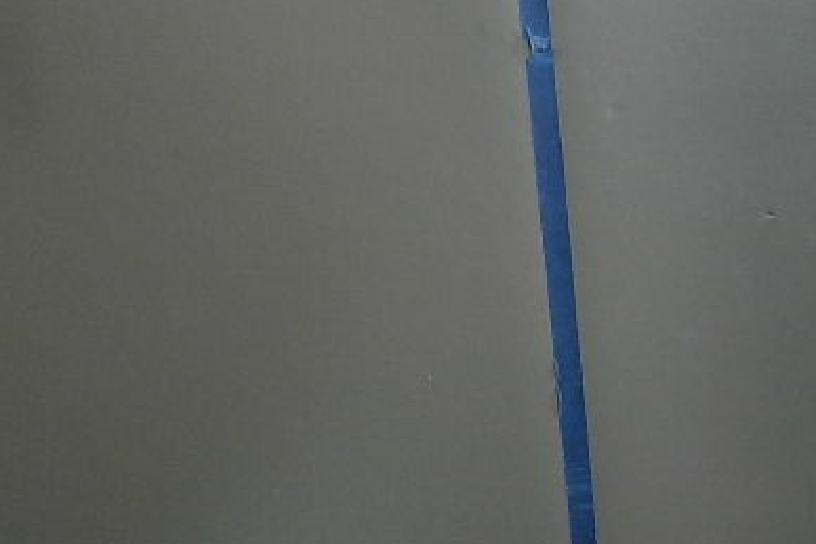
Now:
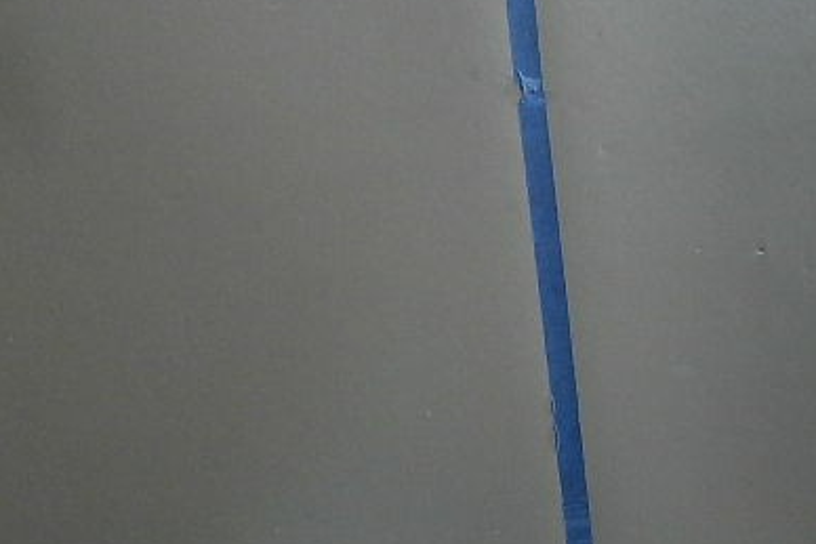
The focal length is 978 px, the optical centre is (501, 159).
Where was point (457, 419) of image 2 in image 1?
[459, 381]
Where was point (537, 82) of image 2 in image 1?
[545, 40]
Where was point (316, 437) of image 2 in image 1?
[316, 399]
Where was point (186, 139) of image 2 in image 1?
[185, 94]
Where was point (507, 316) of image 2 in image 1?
[511, 278]
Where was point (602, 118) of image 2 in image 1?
[611, 77]
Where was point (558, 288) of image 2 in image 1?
[563, 251]
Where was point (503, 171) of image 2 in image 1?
[509, 130]
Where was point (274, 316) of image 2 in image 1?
[274, 275]
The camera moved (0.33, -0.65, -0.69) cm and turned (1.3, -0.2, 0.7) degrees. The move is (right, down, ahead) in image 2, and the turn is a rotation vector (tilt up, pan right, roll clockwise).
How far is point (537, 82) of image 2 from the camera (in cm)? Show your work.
Same point in image 1: (545, 40)
Lens distortion: small
Without the rotation = (545, 40) rotated by (-1.3, 0.2, -0.7) degrees = (547, 62)
Shift in y = 62 − 82 = -20 px
Pixels from centre = 62 − 159 = -97 px
Depth = (focal length × move down − pixels from centre × move ahead) / shift = (978 × (-0.65) − (-97) × (-0.69)) / (-20) = (-635.7 − 66.93) / (-20) = -702.63 / (-20) = 35.1 cm
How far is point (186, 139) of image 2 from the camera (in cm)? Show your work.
Same point in image 1: (185, 94)
Lens distortion: small
Without the rotation = (185, 94) rotated by (-1.3, 0.2, -0.7) degrees = (189, 120)
Shift in y = 120 − 139 = -19 px
Pixels from centre = 120 − 159 = -39 px
Depth = (focal length × move down − pixels from centre × move ahead) / shift = (978 × (-0.65) − (-39) × (-0.69)) / (-19) = (-635.7 − 26.91) / (-19) = -662.61 / (-19) = 34.9 cm
